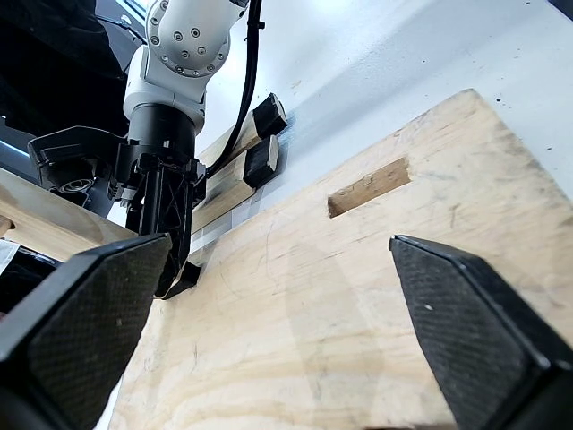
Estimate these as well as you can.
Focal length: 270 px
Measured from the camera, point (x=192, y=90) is 21.6cm away.
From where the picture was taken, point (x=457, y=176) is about 10.6cm away.
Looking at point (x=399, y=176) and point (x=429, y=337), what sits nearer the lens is point (x=429, y=337).
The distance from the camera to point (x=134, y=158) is 17.9cm.
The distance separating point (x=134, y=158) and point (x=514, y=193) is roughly 20.0cm.
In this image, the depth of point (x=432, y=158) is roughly 11.6cm.
